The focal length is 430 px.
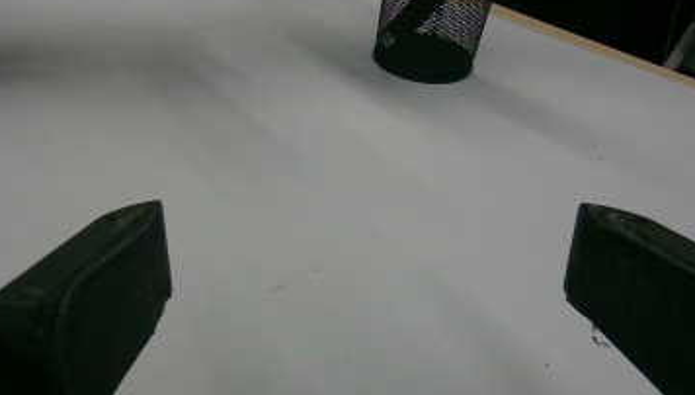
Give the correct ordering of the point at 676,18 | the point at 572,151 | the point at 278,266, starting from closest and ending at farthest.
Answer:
the point at 278,266, the point at 572,151, the point at 676,18

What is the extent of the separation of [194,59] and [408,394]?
283mm

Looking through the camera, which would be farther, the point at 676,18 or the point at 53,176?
the point at 676,18

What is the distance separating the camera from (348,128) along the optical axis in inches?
10.65

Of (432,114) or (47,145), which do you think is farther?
(432,114)

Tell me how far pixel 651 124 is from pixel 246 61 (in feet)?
0.982

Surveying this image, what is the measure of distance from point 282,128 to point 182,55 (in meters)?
0.127

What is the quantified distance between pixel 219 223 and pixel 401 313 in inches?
3.68

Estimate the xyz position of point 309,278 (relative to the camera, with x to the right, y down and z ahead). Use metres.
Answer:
(-0.016, 0.035, 0.183)

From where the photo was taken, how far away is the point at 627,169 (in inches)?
10.34

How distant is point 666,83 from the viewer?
35.9 cm

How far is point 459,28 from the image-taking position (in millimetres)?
298

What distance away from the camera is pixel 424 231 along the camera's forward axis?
0.209 m

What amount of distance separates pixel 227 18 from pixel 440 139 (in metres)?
0.245

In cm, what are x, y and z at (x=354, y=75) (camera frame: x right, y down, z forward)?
(0.5, -9.3, 32.3)

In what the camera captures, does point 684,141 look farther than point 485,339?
Yes

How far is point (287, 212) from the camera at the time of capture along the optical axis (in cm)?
21.0

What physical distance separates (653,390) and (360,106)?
213mm

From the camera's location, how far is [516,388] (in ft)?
0.511

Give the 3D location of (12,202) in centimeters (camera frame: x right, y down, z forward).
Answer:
(-16.3, 0.2, 19.8)

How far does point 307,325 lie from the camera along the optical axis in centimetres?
16.6

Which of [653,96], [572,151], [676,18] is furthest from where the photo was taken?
[676,18]

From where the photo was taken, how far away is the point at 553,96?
32.4 centimetres
